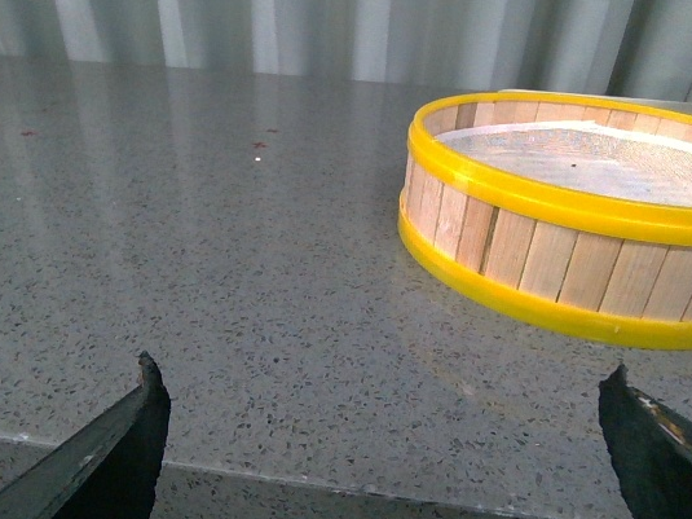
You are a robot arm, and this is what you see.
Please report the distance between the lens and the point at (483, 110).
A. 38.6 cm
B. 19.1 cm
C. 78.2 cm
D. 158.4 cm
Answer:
A. 38.6 cm
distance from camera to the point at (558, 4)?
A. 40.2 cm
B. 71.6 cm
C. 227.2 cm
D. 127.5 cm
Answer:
B. 71.6 cm
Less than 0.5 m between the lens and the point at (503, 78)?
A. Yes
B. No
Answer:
B. No
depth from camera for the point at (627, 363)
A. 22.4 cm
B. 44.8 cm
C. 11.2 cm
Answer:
A. 22.4 cm
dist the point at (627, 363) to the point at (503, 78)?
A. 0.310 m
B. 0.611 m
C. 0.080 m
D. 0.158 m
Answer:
B. 0.611 m
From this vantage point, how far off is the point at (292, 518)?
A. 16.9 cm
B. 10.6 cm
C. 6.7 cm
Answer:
A. 16.9 cm
